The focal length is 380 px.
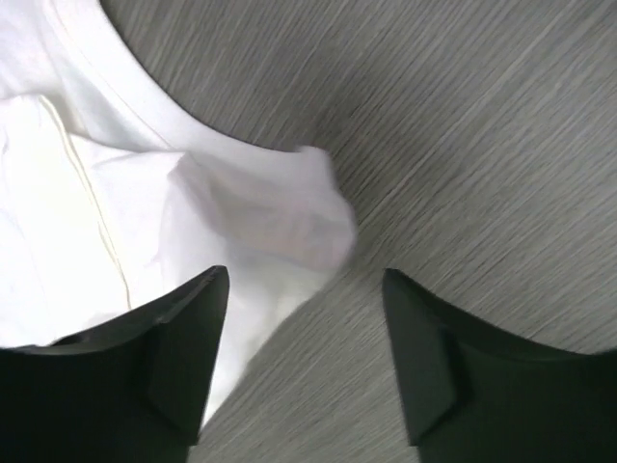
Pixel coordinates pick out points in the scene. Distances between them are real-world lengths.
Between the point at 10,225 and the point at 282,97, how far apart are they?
22.1 centimetres

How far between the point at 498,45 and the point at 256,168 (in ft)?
0.390

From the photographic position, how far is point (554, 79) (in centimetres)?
14.7

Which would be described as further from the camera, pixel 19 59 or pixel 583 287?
pixel 19 59

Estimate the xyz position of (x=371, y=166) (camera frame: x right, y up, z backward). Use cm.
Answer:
(2.9, 3.0, -17.8)

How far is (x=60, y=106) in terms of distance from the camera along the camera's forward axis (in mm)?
214

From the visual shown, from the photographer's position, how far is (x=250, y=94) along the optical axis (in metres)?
0.182

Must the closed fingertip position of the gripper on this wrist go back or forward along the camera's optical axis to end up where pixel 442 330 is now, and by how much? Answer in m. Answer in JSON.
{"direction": "back", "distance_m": 0.064}

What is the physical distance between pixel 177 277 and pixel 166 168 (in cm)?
6.6

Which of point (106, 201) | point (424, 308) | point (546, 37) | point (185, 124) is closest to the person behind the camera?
point (424, 308)

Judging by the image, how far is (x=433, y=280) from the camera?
0.622 feet

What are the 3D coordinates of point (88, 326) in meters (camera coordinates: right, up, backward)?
(-0.162, -0.070, -0.273)

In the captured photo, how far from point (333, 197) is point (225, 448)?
8.55 inches

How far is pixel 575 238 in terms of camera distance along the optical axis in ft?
0.540

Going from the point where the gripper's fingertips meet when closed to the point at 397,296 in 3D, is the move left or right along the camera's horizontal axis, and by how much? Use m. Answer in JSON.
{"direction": "right", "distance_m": 0.032}

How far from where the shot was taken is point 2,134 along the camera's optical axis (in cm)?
23.2

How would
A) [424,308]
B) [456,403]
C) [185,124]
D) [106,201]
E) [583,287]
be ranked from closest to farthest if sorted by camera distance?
[456,403]
[424,308]
[583,287]
[185,124]
[106,201]

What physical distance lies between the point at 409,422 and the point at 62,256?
249mm

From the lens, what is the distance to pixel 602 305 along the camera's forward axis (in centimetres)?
17.1

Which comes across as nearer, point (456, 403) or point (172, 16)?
point (456, 403)

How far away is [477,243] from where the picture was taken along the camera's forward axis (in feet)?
0.581

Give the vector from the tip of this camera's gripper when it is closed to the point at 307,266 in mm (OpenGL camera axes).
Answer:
(1, -1, -51)

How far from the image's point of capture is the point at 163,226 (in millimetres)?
216

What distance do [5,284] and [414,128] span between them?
1.027 ft

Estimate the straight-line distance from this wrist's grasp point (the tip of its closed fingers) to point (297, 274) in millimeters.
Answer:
55

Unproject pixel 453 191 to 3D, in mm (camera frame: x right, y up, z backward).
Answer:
(66, 18, -172)

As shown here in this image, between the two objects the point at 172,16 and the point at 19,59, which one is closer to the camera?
the point at 172,16
